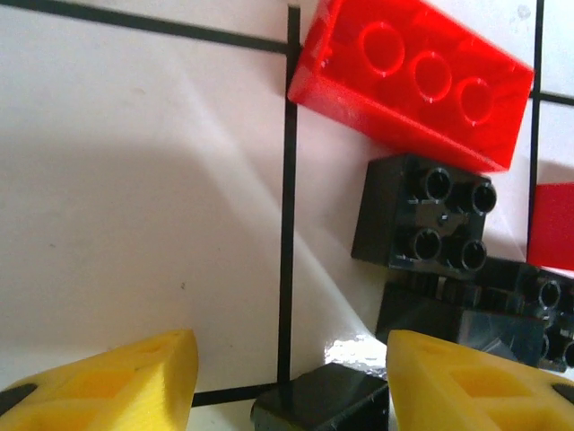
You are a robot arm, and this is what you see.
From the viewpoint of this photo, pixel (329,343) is 11.0 cm away.
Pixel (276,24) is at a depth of 10.2 cm.
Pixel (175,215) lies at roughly 9.4 cm from the camera.
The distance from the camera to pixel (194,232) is 9.6 cm.
